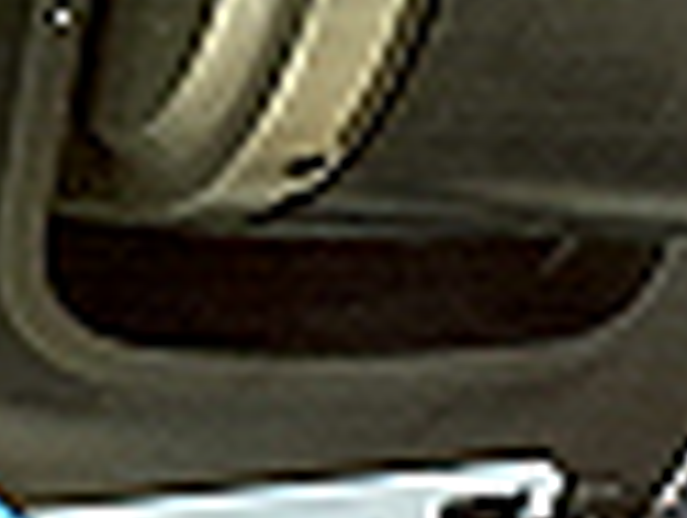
Let me check the distance from pixel 320,433 to pixel 658,275. Give it in inches. Answer: 4.5 inches.
How far off is pixel 343,5 from whoever took this picture? Give it in inches. Answer: 6.0 inches.
I want to know how far pixel 534,16 is from pixel 647,50. Give it in inches. Answer: 1.1 inches.
